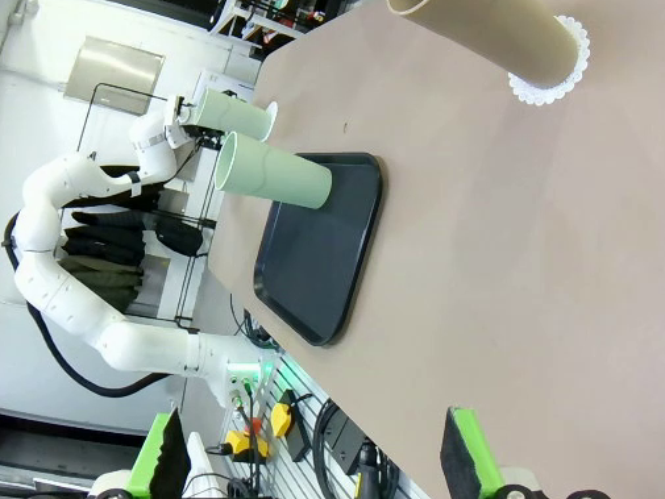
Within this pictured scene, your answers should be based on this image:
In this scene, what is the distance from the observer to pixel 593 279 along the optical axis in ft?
1.05

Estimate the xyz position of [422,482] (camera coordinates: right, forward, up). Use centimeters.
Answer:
(8.8, 41.4, -22.0)

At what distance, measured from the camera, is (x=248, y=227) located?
3.302 ft

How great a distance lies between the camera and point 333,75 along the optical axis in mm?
799

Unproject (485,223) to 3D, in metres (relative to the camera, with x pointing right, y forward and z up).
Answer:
(0.143, 0.432, 0.026)

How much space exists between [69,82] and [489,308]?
4.42 metres

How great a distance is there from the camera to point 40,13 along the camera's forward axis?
341.4 centimetres

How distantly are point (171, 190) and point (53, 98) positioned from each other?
4.772 feet

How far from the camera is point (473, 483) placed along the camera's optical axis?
100 millimetres

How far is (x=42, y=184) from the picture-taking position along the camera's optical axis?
0.95 meters

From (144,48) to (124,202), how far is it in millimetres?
1459

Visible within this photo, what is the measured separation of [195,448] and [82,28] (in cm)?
399.2

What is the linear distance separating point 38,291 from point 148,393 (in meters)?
4.04

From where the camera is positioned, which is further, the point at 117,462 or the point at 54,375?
the point at 117,462

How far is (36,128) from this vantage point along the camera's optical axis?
3647 millimetres

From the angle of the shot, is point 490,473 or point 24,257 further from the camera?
point 24,257

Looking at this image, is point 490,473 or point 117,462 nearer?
point 490,473

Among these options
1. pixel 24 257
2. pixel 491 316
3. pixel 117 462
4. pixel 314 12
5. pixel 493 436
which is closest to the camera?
pixel 493 436

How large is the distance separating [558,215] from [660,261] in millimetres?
101

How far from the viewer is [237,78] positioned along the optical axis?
14.315 feet

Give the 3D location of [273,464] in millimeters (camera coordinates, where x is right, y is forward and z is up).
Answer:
(-127, 977, -472)

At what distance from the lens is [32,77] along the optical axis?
352.5 centimetres

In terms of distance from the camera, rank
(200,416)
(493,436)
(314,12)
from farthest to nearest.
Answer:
(200,416) → (314,12) → (493,436)
